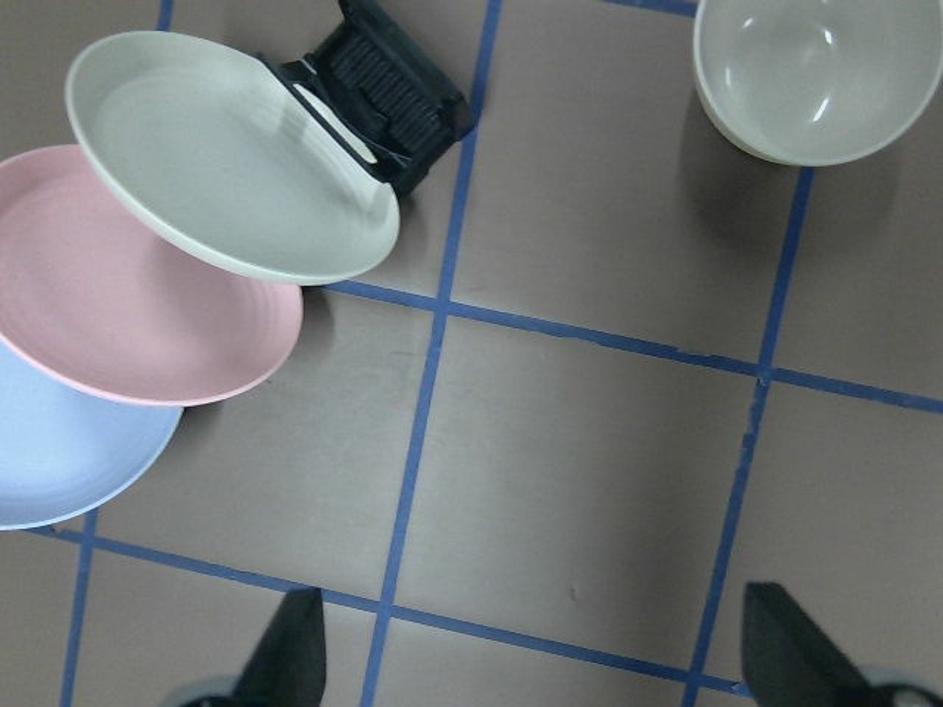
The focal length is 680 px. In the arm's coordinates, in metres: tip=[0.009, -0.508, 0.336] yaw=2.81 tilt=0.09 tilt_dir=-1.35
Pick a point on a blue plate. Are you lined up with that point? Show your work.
Blue plate: at (74, 448)
Where the gripper would land: (519, 415)
Offset right in the image: about -0.314 m
Offset up in the image: about -0.013 m
Image right, in the arm's axes = (cos(yaw), sin(yaw)) = (cos(2.81), sin(2.81)) = (-0.946, 0.326)
Image up, in the arm's axes = (-sin(yaw), cos(yaw)) = (-0.326, -0.946)
Move = offset right * image right + offset up * image up = -0.314 * (-0.946, 0.326) + (-0.013) * (-0.326, -0.946) = (0.301, -0.090) m
Target = tip + move = (0.009, -0.508) + (0.301, -0.090) = (0.310, -0.598) m
Length of the move = sqrt(0.301^2 + (-0.090)^2) = 0.314 m
Lined up (within 0.02 m)? 0.314 >= 0.02, so no
